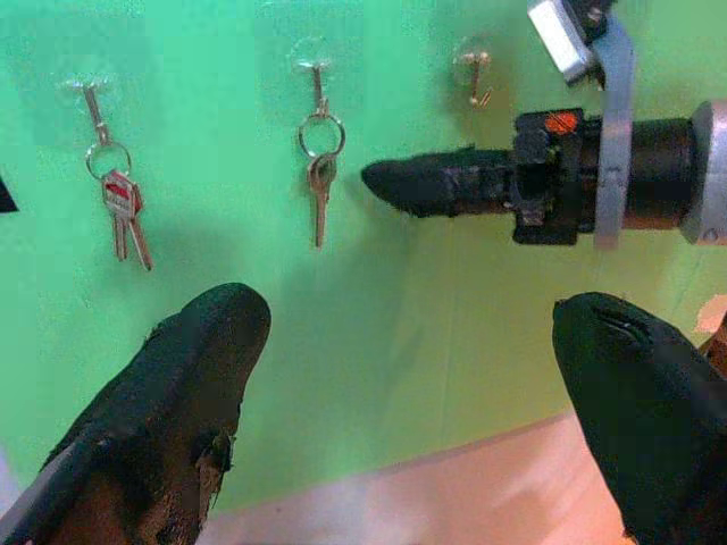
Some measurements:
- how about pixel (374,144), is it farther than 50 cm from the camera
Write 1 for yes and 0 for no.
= 0
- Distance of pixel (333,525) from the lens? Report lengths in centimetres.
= 40.4
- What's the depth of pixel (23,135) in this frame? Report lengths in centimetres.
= 19.7
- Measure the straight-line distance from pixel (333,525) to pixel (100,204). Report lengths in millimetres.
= 328
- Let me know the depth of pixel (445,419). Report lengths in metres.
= 0.385
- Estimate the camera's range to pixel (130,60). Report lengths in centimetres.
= 19.9
